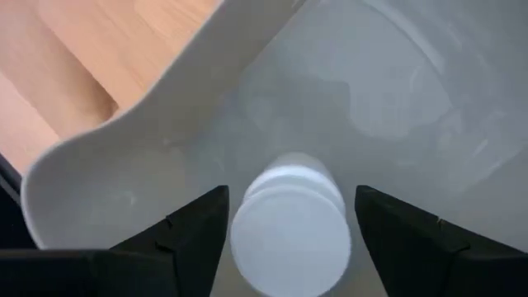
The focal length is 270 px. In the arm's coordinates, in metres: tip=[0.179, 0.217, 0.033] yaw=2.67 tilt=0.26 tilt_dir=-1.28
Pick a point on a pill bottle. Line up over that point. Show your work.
Pill bottle: pixel (288, 219)
Where the gripper would land: (291, 194)
Gap right in the image ≈ 0.003 m
Gap up in the image ≈ 0.006 m (measured in the arm's xy plane; from this camera angle, the point appears below the landing spot)
Image right, in the arm's axes = (cos(yaw), sin(yaw)) = (cos(2.67), sin(2.67)) = (-0.891, 0.454)
Image up, in the arm's axes = (-sin(yaw), cos(yaw)) = (-0.454, -0.891)
Move = gap right * image right + gap up * image up = 0.003 * (-0.891, 0.454) + 0.006 * (-0.454, -0.891) = (-0.005, -0.004) m
New position = tip + move = (0.179, 0.217) + (-0.005, -0.004) = (0.174, 0.213) m
Length of the move = sqrt((-0.005)^2 + (-0.004)^2) = 0.006 m
Lined up before moving (within 0.02 m)? 0.006 < 0.02, so yes
